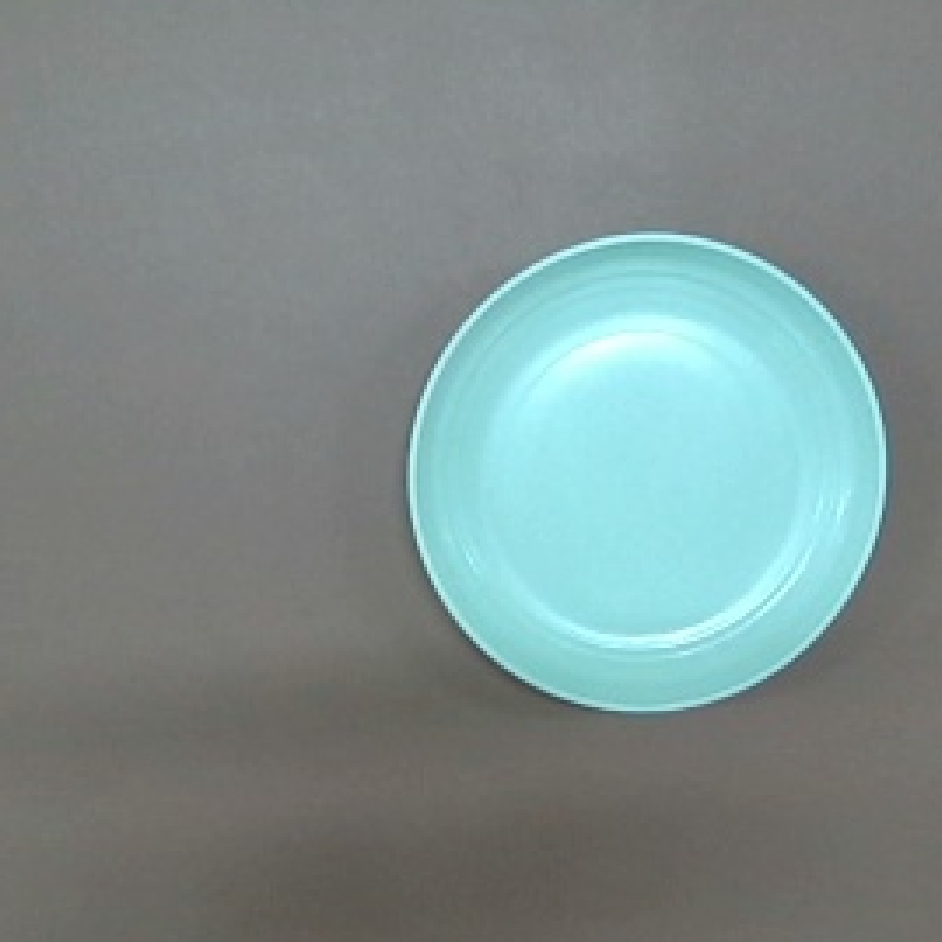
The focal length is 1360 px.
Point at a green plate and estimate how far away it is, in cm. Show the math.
Location: (649, 432)
Edge pixels: (411, 472), (884, 472)
Apparent size = 884 - 411 = 473 px
Real size ≈ 19.6 cm
Distance from the camera = focal length * real size / apparent size = 1360 * 19.6 / 473 = 56.4 cm
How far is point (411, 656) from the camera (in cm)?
59.3
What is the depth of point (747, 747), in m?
0.60
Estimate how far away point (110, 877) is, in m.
0.60
